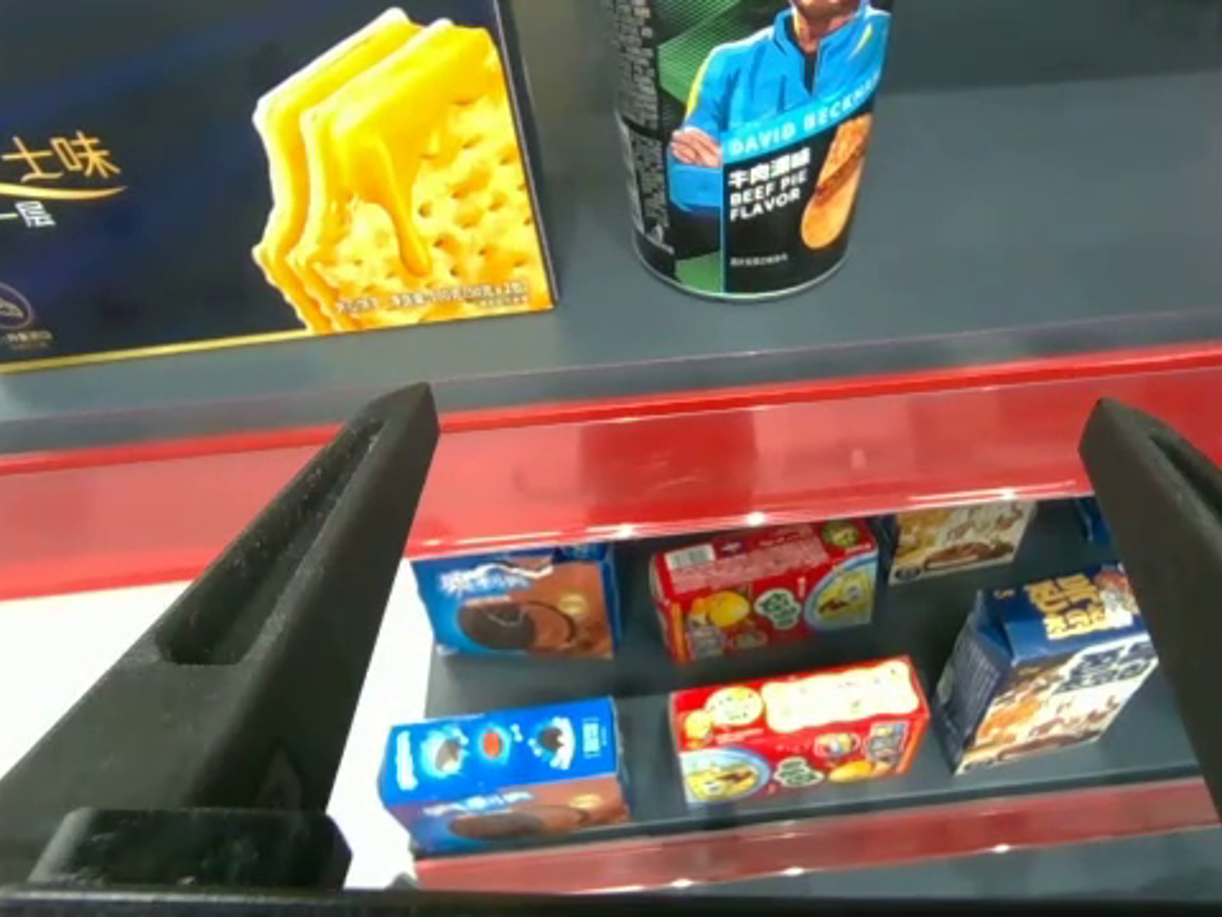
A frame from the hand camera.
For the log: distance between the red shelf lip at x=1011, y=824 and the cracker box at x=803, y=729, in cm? 17.0cm
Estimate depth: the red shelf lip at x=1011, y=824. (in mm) 523mm
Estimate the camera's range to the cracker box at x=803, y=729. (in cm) 46.6cm
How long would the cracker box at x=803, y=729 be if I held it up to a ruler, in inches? 5.5in
